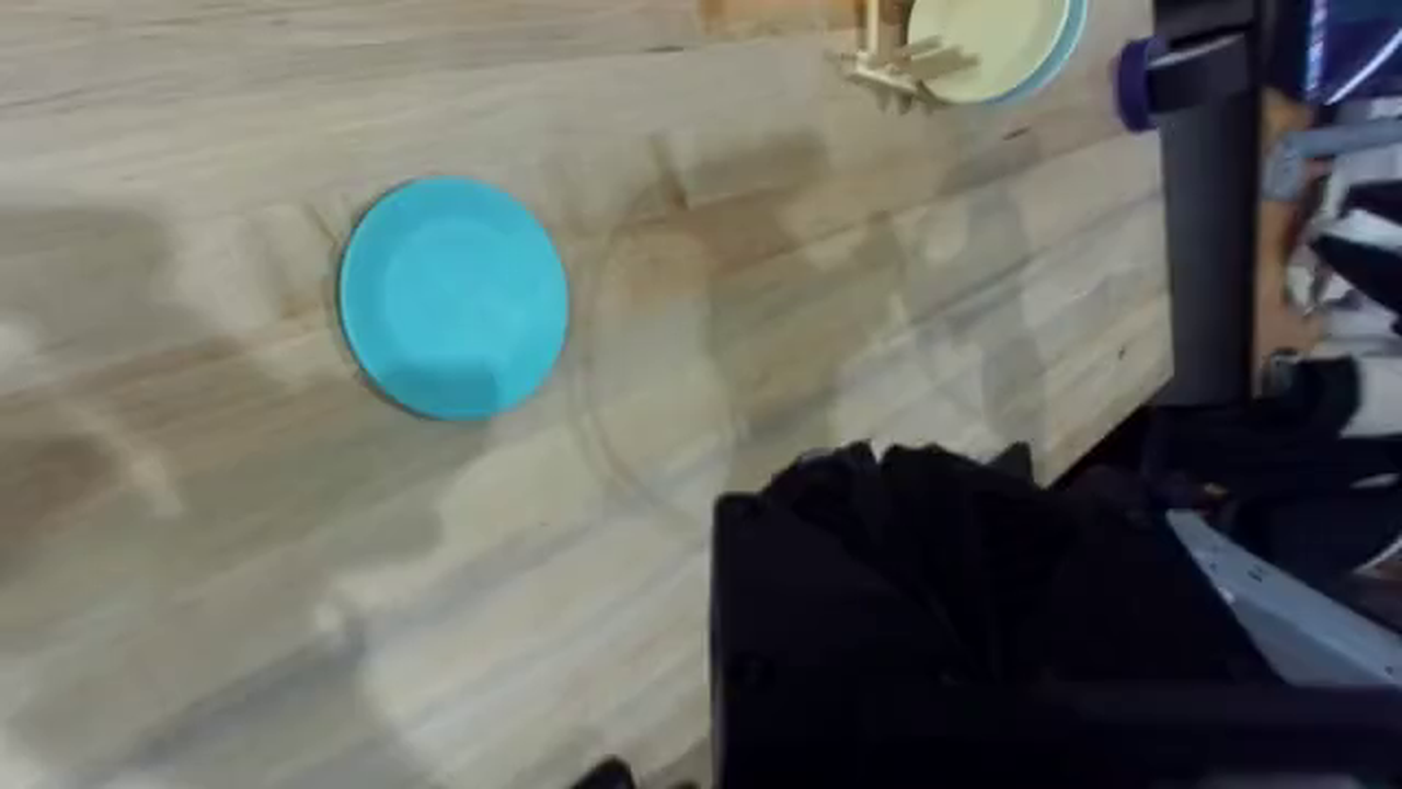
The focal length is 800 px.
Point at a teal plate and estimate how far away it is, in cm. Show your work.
Position in the image: (454, 288)
Edge pixels: (454, 178), (454, 419)
Size in the image = 419 − 178 = 241 px
Actual size ≈ 11.5 cm
Distance from the camera = focal length × actual size / size in the image = 800 × 11.5 / 241 = 38.2 cm
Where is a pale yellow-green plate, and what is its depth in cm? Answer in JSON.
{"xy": [1004, 31], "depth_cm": 55.3}
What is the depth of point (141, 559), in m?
0.311
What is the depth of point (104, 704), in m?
0.305
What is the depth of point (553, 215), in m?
0.423
